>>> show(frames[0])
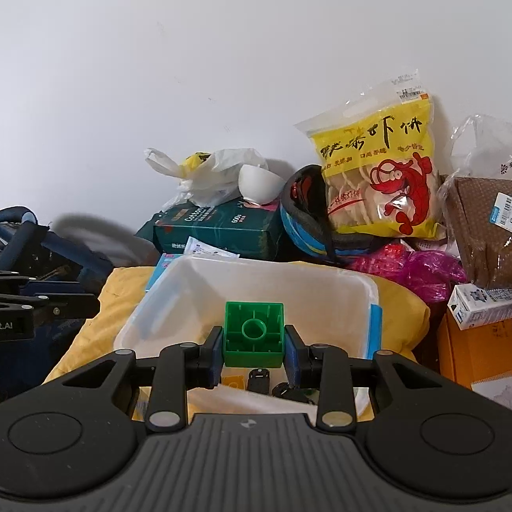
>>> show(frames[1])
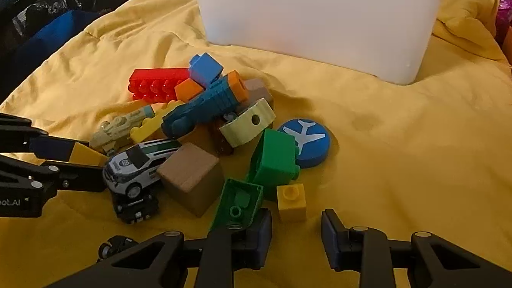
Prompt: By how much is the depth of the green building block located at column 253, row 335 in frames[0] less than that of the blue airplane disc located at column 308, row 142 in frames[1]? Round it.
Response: 7 cm.

